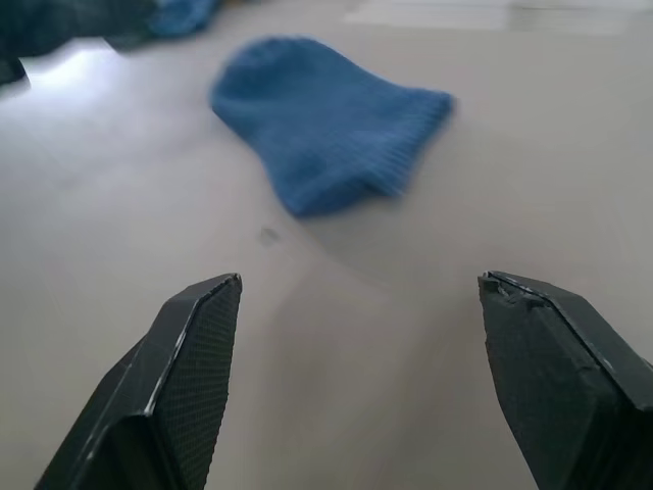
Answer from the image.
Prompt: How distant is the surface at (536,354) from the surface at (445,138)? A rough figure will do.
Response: Around 121 millimetres.

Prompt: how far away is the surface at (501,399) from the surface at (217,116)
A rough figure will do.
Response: Close to 217 millimetres.

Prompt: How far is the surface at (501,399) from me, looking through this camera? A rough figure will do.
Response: The depth is 82 millimetres.

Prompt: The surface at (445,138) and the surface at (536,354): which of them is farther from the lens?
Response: the surface at (445,138)

